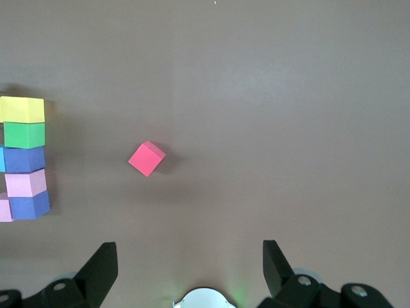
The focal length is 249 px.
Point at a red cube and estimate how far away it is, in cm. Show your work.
Pixel: (147, 158)
Endpoints: (137, 170), (156, 146)
Size in pixels = sqrt((156 - 137)^2 + (170 - 146)^2) = 31 px
Real size: about 7.5 cm
Distance = focal length * real size / size in pixels = 249 * 7.5 / 31 = 60.2 cm
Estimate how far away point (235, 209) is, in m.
0.682
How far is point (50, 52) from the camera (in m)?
0.621
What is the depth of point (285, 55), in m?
0.612
